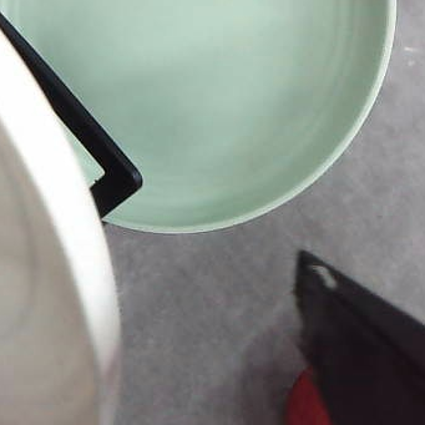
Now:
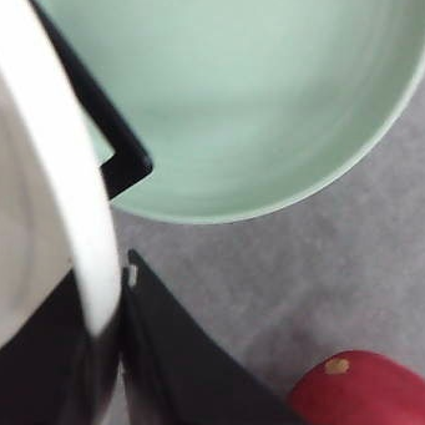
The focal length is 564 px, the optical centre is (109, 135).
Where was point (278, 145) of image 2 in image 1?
[260, 151]
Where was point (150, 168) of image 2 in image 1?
[139, 183]
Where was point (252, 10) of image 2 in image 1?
[225, 27]
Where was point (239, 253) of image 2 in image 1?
[233, 259]
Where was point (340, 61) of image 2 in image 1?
[310, 68]
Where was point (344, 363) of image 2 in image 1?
hidden
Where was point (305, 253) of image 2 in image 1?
[296, 255]
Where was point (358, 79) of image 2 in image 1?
[328, 83]
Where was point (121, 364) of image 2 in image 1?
on the gripper
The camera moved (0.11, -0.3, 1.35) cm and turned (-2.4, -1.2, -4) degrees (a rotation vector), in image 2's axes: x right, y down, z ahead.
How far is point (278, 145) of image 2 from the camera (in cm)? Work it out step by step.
Same point in image 1: (260, 151)
Lens distortion: small
With the camera's turn undone = (260, 151) rotated by (2.4, 1.2, 4) degrees = (272, 138)
Disparity in y = 138 - 145 = -7 px, too small to triangulate
Depth by eye ≈ 24.9 cm
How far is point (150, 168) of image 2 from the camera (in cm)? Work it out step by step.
Same point in image 1: (139, 183)
Lens distortion: small
With the camera's turn undone = (139, 183) rotated by (2.4, 1.2, 4) degrees = (148, 162)
Disparity in y = 162 - 168 = -6 px, too small to triangulate
Depth by eye ≈ 23.7 cm
